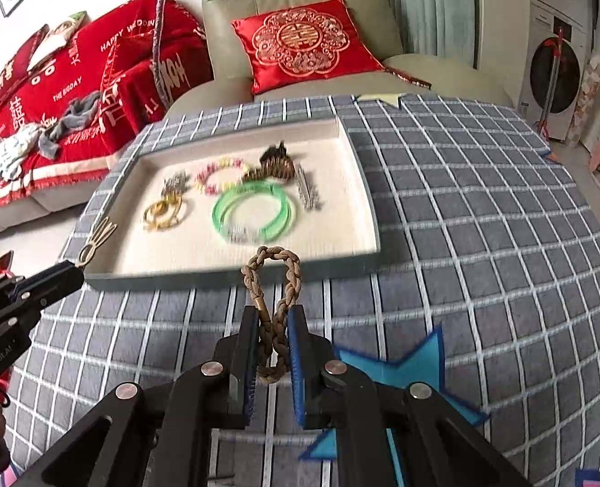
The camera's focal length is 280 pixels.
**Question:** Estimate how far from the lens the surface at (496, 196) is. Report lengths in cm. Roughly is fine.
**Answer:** 26 centimeters, roughly.

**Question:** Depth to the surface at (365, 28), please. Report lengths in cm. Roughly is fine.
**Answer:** Approximately 80 centimeters.

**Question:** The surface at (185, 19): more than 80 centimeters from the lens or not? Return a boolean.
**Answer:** true

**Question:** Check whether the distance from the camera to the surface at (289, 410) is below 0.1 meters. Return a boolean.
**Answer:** false

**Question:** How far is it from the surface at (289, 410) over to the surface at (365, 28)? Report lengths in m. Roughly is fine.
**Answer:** I get 1.15 meters.

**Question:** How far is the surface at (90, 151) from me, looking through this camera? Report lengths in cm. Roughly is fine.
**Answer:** It's roughly 83 centimeters from the lens.

